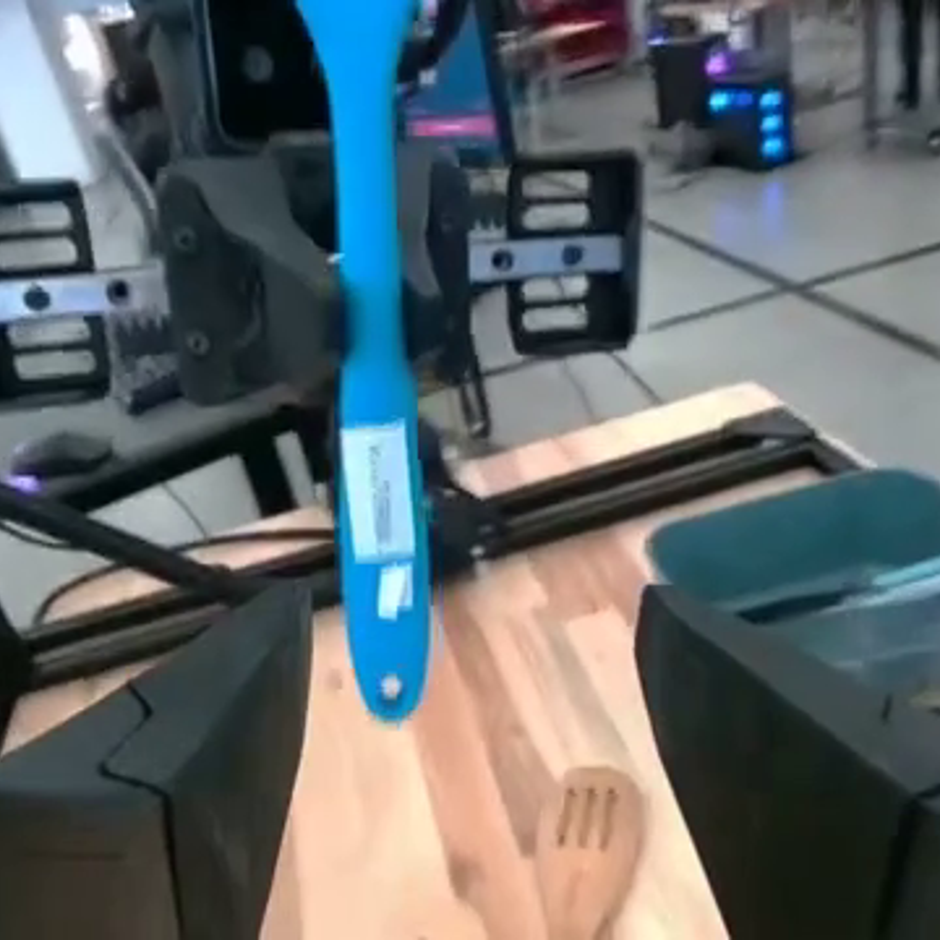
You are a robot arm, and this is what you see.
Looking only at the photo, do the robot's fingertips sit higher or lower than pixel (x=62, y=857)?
higher
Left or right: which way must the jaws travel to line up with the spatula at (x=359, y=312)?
left
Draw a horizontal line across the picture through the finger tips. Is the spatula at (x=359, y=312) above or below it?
above
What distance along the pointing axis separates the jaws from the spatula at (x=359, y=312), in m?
approximately 0.065 meters
